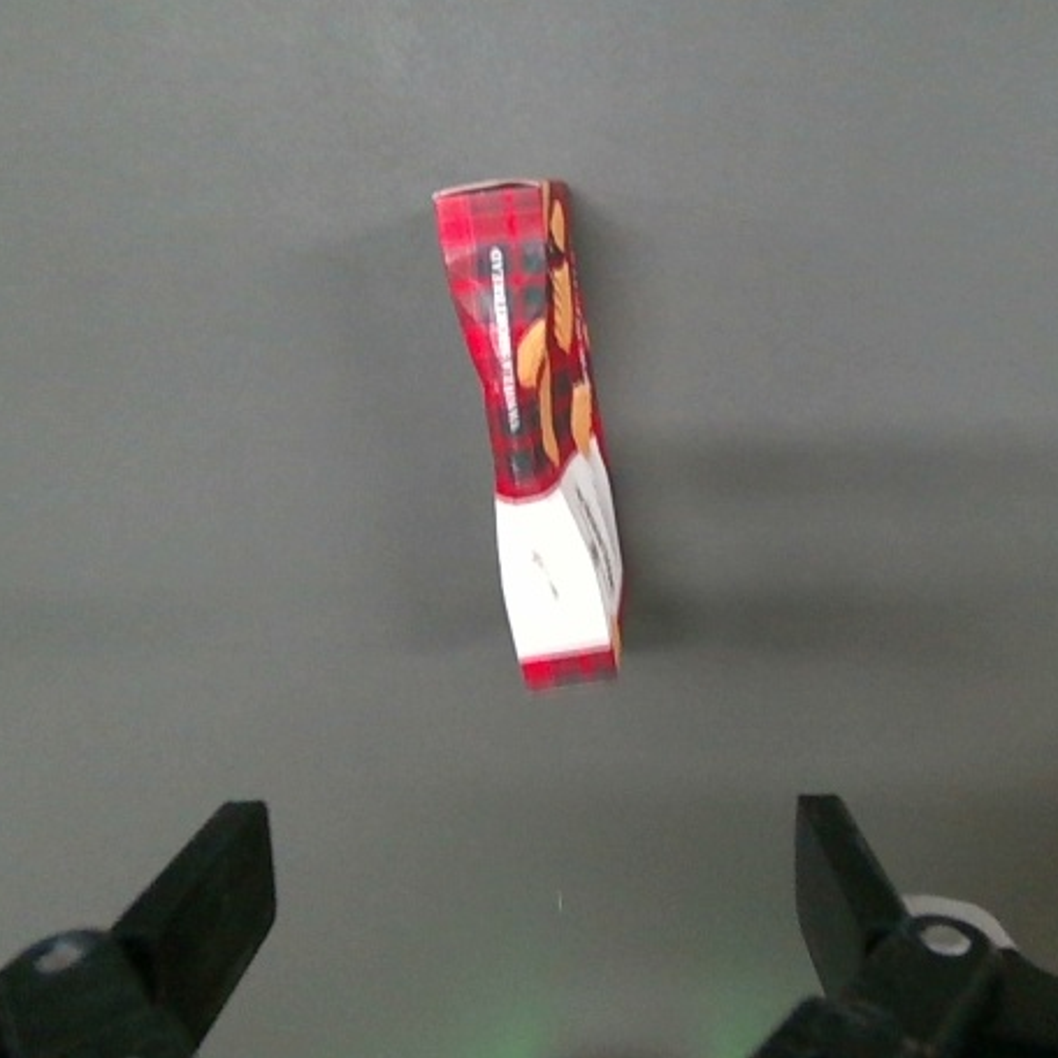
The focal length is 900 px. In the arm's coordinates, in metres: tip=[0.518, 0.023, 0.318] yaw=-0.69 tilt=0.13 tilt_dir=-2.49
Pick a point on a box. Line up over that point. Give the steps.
Box: pixel (502, 230)
Where the gripper would land: (579, 469)
Error right in the picture ≈ -0.027 m
Error up in the picture ≈ 0.103 m
Picture right, in the arm's axes = (cos(yaw), sin(yaw)) = (cos(-0.69), sin(-0.69)) = (0.771, -0.637)
Picture up, in the arm's axes = (-sin(yaw), cos(yaw)) = (0.637, 0.771)
Move = error right * picture right + error up * picture up = -0.027 * (0.771, -0.637) + 0.103 * (0.637, 0.771) = (0.045, 0.097) m
Target = tip + move = (0.518, 0.023) + (0.045, 0.097) = (0.563, 0.120) m
Distance to move = sqrt(0.045^2 + 0.097^2) = 0.107 m
Lined up before the move (within 0.02 m)? 0.107 >= 0.02, so no
